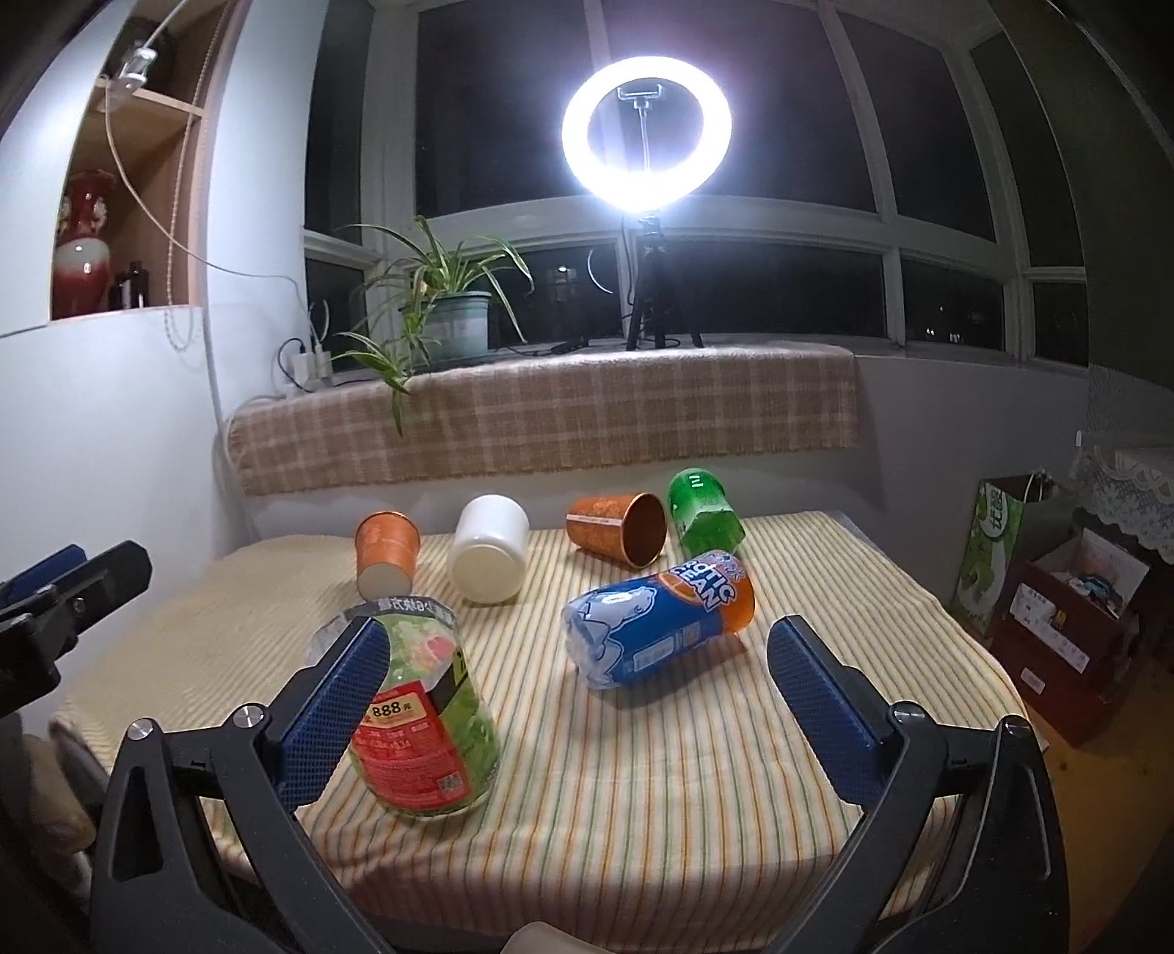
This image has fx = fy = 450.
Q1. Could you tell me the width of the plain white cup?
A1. 6.2 cm.

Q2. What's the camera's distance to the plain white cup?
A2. 36.4 cm.

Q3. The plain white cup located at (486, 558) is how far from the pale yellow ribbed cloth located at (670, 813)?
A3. 24.5 cm.

